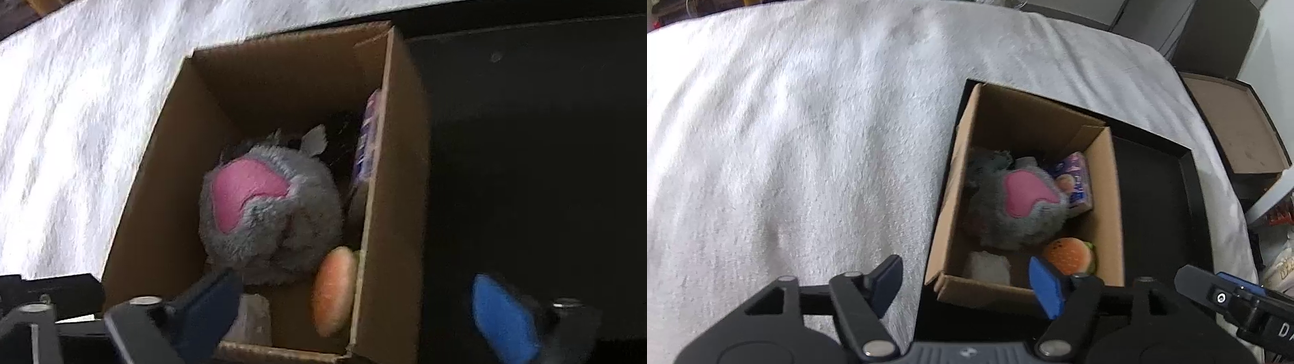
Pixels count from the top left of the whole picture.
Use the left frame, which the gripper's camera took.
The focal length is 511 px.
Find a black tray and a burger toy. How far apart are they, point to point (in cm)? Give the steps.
Black tray: at (616, 141), depth ≈ 30.2 cm
Burger toy: at (334, 291), depth ≈ 24.2 cm
Offset across the image ≈ 19.6 cm
Depth offset = 30.2 - 24.2 = 6.0 cm
Distance = √(offset across the image² + depth offset²) = √(19.6² + 6.0²) = 20.5 cm
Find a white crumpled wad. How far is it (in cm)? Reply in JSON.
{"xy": [257, 315], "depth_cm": 27.9}
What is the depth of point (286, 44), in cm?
31.3
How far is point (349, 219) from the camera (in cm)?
28.8
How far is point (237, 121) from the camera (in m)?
0.370
